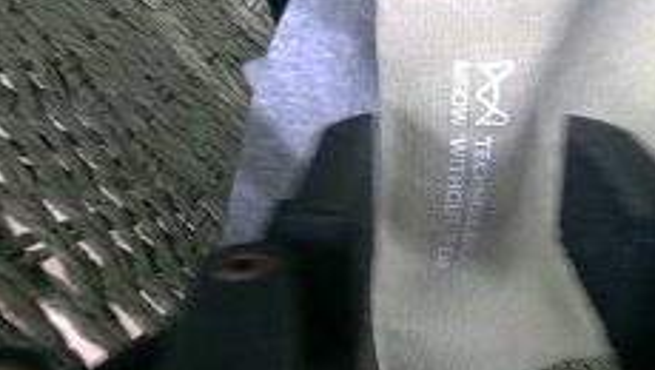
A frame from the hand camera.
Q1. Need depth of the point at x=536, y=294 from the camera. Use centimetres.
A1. The depth is 10.8 cm.

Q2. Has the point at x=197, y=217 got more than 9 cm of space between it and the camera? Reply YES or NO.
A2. YES.

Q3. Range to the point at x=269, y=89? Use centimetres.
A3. 14.8 cm from the camera.

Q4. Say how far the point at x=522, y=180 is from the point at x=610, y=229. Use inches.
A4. About 0.8 in, straight-line.

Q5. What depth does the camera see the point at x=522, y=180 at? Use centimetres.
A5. I'd say 9.7 cm.

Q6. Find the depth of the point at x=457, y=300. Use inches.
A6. The point at x=457, y=300 sits about 4.5 in away.

